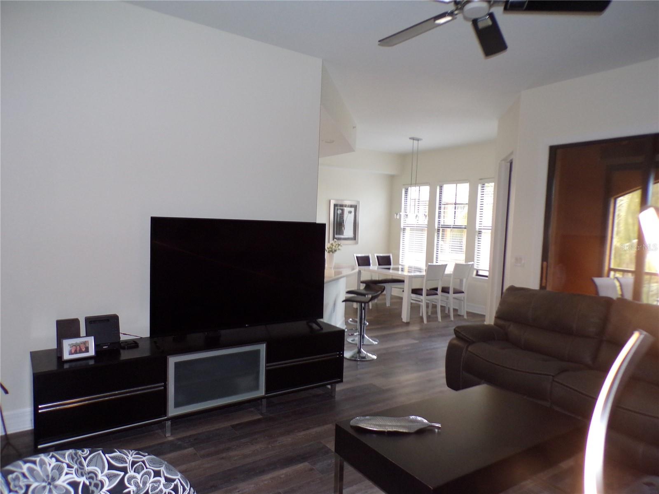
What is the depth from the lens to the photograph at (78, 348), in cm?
300.5
